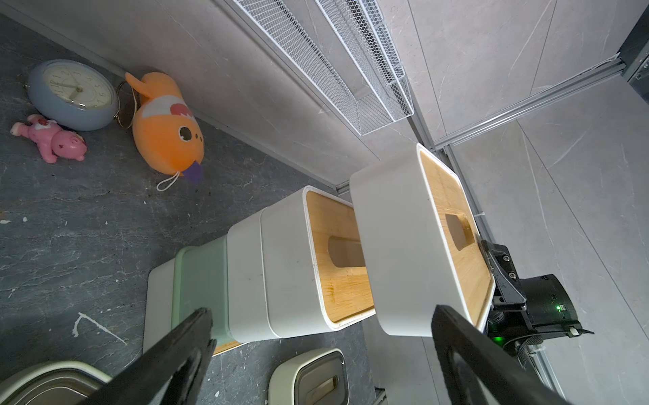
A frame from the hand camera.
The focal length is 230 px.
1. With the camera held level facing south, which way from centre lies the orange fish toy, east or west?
east
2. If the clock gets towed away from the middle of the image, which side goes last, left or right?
right
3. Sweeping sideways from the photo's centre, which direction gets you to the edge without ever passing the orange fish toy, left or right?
right
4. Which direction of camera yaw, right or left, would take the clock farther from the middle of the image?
right
